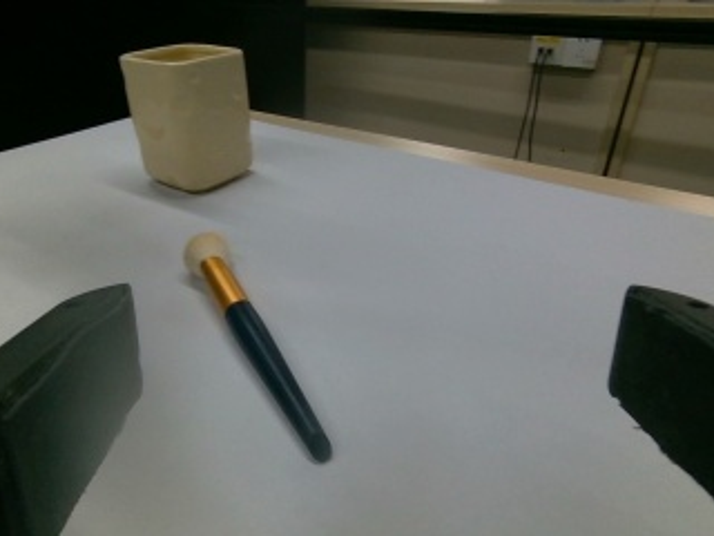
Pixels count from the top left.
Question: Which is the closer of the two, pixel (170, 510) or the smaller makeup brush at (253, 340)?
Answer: pixel (170, 510)

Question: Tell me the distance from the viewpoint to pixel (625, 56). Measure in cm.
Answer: 127.4

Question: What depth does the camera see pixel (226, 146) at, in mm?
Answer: 413

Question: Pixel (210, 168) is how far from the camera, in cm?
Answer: 40.9

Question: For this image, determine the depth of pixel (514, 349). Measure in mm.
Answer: 249

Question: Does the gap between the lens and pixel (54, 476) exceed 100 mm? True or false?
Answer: False.

